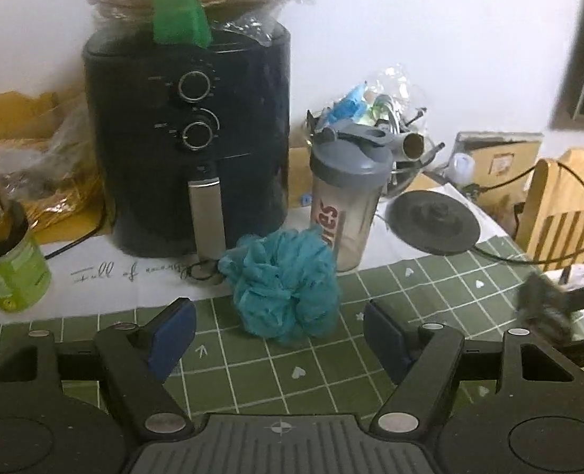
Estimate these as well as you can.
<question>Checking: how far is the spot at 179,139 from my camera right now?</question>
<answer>Approx. 0.391m</answer>
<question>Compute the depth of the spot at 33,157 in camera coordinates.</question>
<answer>Approx. 0.552m</answer>
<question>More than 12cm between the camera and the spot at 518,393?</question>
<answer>Nope</answer>
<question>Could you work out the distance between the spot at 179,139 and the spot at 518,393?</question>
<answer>Approx. 0.389m</answer>
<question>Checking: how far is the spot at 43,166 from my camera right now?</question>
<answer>Approx. 0.558m</answer>
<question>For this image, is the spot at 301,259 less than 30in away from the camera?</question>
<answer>Yep</answer>
